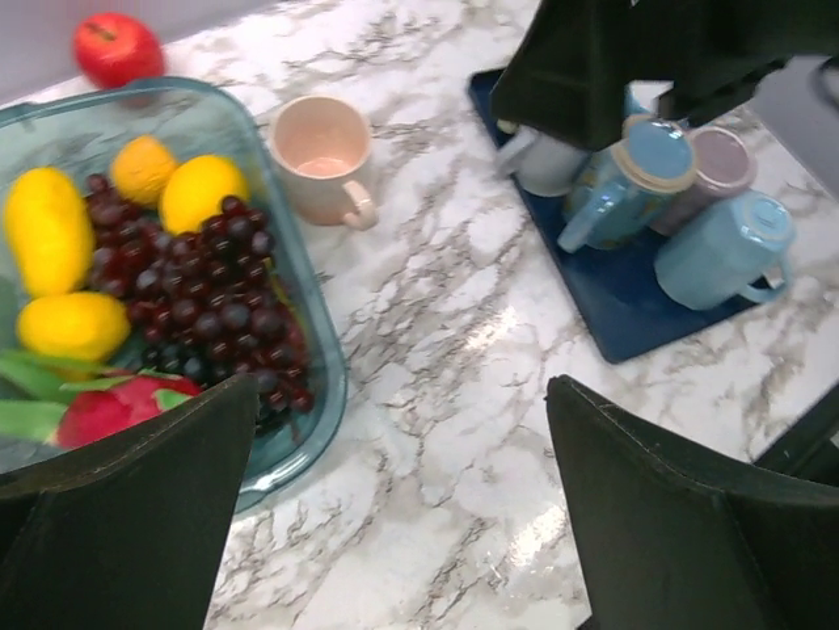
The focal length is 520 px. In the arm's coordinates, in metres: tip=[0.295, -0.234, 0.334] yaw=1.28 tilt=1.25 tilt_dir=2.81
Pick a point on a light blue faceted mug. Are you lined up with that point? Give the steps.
Light blue faceted mug: pixel (627, 184)
Going straight down, the gripper lands at: (368, 475)
Error right in the image ≈ 0.211 m
Error up in the image ≈ 0.236 m
Image right, in the arm's axes = (cos(yaw), sin(yaw)) = (cos(1.28), sin(1.28)) = (0.287, 0.958)
Image up, in the arm's axes = (-sin(yaw), cos(yaw)) = (-0.958, 0.287)
Move = error right · image right + error up · image up = 0.211 · (0.287, 0.958) + 0.236 · (-0.958, 0.287) = (-0.166, 0.270) m
New position = tip + move = (0.295, -0.234) + (-0.166, 0.270) = (0.129, 0.036) m
Length of the move = √((-0.166)² + 0.270²) = 0.317 m
Lined up (within 0.02 m)? 0.317 ≥ 0.02, so no
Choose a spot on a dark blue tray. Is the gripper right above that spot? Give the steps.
Dark blue tray: pixel (631, 315)
Going straight down, the gripper lands at: (368, 475)
Error right in the image ≈ 0.259 m
Error up in the image ≈ 0.158 m
Image right, in the arm's axes = (cos(yaw), sin(yaw)) = (cos(1.28), sin(1.28)) = (0.287, 0.958)
Image up, in the arm's axes = (-sin(yaw), cos(yaw)) = (-0.958, 0.287)
Move = error right · image right + error up · image up = 0.259 · (0.287, 0.958) + 0.158 · (-0.958, 0.287) = (-0.077, 0.293) m
New position = tip + move = (0.295, -0.234) + (-0.077, 0.293) = (0.218, 0.059) m
Length of the move = √((-0.077)² + 0.293²) = 0.303 m
Lined up (within 0.02 m)? 0.303 ≥ 0.02, so no
